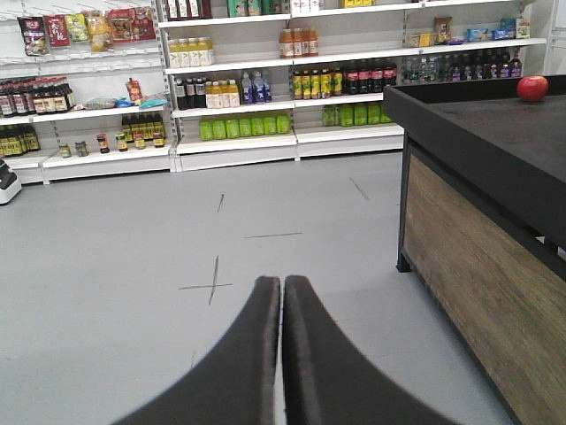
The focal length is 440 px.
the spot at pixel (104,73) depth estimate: 329 cm
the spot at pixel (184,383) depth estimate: 8 cm
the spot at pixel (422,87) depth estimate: 158 cm
